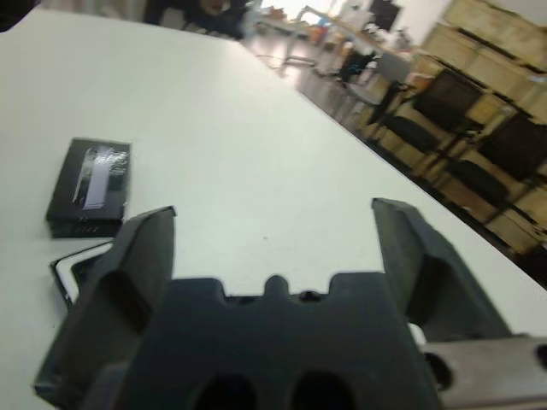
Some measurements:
distance camera to the lid located at (90, 187): 0.23 m
depth to point (303, 161): 0.46 m
point (176, 150) depth value: 0.35 m
point (173, 47) camera range: 0.64 m
range to point (343, 185): 0.45 m
depth order point (137, 158) vs point (514, 24) - farther: point (514, 24)
point (355, 163) observed depth: 0.53 m
